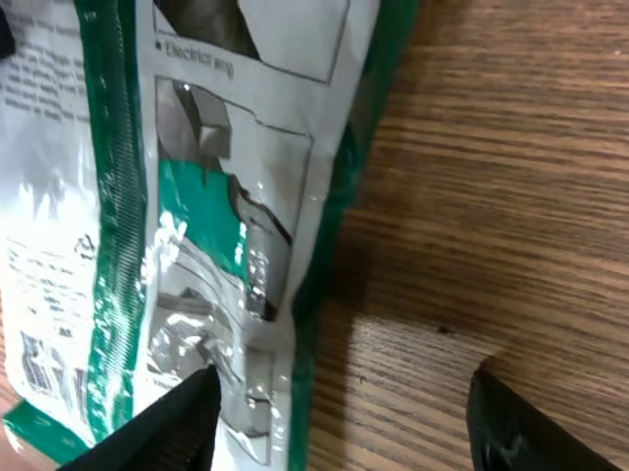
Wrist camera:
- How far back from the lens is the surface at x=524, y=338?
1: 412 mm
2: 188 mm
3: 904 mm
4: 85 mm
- 4
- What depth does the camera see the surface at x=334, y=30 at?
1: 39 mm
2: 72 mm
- 2
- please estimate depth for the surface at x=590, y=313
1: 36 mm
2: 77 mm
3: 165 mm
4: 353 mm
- 2
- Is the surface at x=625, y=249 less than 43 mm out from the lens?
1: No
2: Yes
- 1
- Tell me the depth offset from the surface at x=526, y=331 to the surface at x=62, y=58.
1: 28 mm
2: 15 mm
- 1
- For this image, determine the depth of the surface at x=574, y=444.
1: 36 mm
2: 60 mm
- 2
